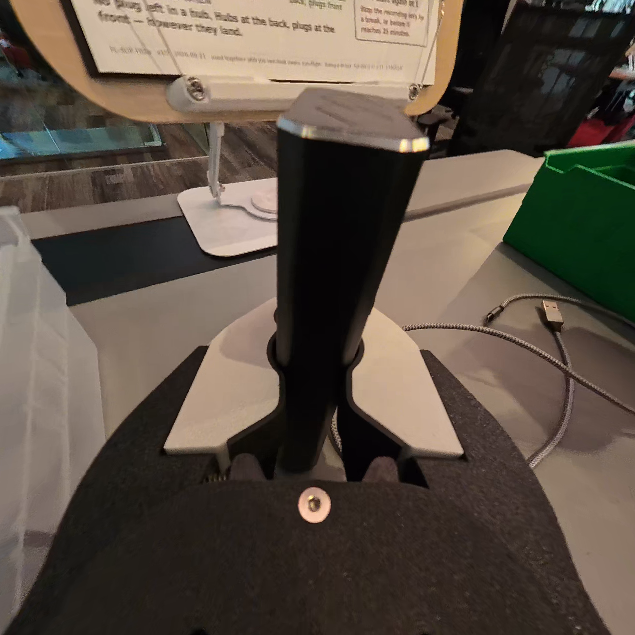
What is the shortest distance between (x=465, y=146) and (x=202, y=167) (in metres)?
1.89

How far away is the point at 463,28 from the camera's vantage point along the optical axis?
2009 millimetres

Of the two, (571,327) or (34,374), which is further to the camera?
(571,327)

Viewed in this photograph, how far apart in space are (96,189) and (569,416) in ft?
8.20

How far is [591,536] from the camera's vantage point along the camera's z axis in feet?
0.49

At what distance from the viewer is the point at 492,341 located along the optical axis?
23.9cm

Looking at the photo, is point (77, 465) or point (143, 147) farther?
point (143, 147)

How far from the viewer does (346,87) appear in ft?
0.69

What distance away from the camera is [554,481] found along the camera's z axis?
0.17 meters

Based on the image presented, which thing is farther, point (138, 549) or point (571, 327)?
point (571, 327)

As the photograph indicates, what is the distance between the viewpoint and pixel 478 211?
413 mm

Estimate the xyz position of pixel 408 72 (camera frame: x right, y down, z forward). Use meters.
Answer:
(0.084, -0.227, 0.246)

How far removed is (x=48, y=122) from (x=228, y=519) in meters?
4.10

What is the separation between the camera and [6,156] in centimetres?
191.3

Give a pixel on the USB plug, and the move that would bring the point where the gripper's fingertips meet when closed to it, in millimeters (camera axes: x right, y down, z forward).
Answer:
(552, 314), offset (229, 6, 114)

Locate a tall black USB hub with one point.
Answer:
[343,240]

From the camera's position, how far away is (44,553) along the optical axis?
0.08 meters

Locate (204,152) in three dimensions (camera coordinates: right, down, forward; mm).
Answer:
(-1003, -1465, 2373)

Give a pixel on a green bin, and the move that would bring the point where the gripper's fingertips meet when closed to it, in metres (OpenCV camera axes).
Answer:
(577, 233), offset (0.276, -0.080, 0.138)

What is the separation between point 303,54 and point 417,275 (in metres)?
0.21
